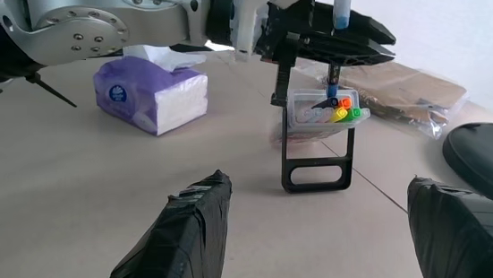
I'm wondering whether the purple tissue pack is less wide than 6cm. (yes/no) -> No
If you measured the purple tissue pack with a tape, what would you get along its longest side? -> Roughly 13.9cm.
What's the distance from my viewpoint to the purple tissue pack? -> Estimated at 39.8cm.
